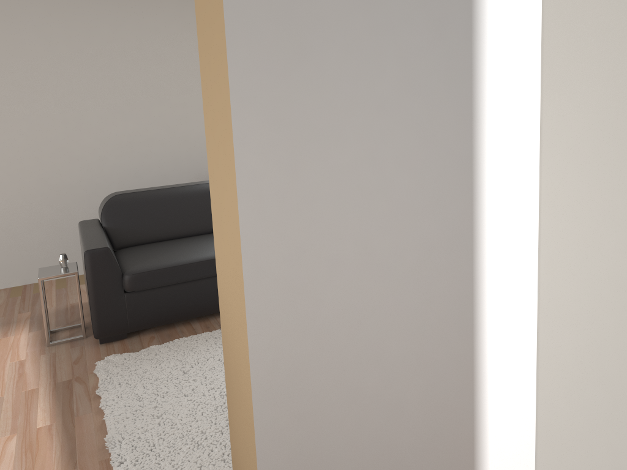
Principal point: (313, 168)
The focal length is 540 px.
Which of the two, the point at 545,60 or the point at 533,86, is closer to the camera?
the point at 545,60

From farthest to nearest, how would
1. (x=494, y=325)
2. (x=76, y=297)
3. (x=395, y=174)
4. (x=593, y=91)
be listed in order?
(x=76, y=297), (x=494, y=325), (x=395, y=174), (x=593, y=91)

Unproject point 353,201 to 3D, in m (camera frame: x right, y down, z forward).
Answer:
(0.10, 0.08, 1.37)

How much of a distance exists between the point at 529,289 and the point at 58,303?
12.4ft

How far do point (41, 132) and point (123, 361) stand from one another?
7.74 feet

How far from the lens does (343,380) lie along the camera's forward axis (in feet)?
4.66

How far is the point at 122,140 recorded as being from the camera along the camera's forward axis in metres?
4.90

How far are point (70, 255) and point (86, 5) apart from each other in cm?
220

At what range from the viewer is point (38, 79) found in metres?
4.56

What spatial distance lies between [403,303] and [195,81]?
4079 mm

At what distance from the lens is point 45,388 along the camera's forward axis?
3004mm

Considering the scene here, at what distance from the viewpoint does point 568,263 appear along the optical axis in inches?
21.8

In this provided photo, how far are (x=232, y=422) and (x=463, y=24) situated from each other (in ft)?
4.19

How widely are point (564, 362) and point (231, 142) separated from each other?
84 cm

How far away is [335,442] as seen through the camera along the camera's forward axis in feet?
4.70

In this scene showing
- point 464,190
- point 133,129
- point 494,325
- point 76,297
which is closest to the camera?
point 464,190

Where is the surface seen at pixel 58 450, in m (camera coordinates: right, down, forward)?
(-1.17, 1.30, 2.47)

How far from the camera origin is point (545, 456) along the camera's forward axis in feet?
2.00

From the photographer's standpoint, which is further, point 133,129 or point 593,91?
point 133,129

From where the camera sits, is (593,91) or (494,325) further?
(494,325)

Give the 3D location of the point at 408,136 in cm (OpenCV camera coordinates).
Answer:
(25, -8, 141)

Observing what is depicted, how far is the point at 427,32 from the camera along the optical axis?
1403 millimetres

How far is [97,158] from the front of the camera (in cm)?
483
